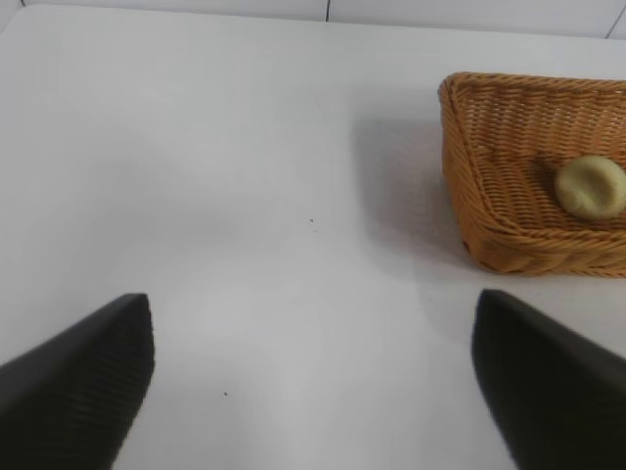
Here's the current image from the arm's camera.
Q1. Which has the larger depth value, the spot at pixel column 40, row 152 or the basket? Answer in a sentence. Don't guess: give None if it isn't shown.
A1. The spot at pixel column 40, row 152 lies farther out.

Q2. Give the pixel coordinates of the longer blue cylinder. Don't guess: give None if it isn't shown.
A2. None

